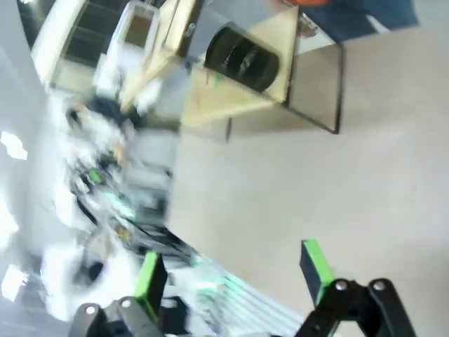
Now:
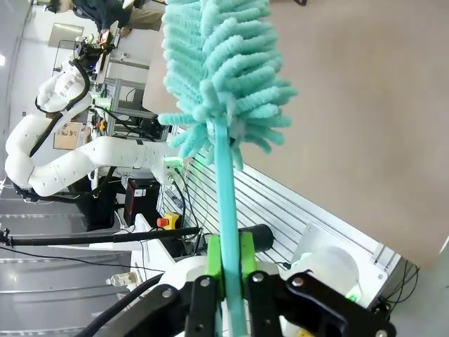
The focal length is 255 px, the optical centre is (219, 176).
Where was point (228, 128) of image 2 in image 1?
out of view
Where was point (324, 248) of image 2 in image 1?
out of view
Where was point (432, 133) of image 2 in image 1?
out of view
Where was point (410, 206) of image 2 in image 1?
out of view
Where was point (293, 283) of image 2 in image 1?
on the gripper
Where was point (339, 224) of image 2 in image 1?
out of view
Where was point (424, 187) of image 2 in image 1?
out of view
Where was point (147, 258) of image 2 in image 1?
out of view
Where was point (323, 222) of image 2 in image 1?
out of view
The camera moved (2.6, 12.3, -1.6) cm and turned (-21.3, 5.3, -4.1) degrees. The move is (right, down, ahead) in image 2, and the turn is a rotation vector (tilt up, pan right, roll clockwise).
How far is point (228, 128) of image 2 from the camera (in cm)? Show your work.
In image 1: out of view, so can't triangulate
Depth by eye ≈ 13.9 cm
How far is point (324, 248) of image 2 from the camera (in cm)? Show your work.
In image 1: out of view, so can't triangulate
Depth by eye ≈ 53.9 cm
